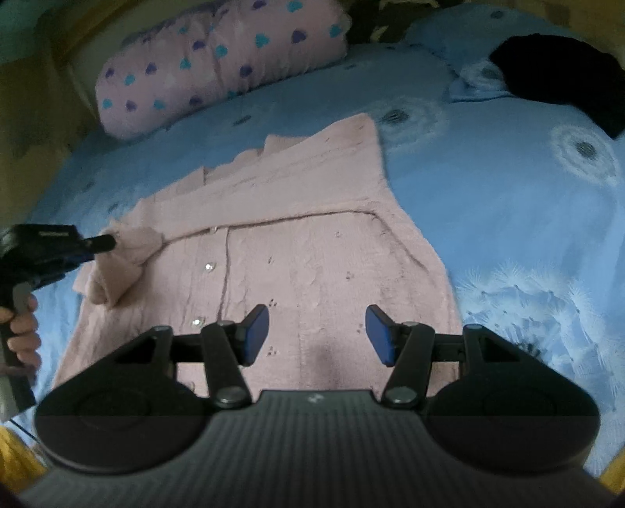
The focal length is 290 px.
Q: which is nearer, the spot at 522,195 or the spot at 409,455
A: The spot at 409,455.
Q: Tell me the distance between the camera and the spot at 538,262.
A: 19.4 cm.
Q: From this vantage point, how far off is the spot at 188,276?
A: 29.5 cm.
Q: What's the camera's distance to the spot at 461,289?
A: 20.6 cm.
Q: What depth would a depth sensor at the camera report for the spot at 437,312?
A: 19.4 cm.
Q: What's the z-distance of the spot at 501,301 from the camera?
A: 18.6 cm.
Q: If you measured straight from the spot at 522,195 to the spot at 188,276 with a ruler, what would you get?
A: 37.1 cm.
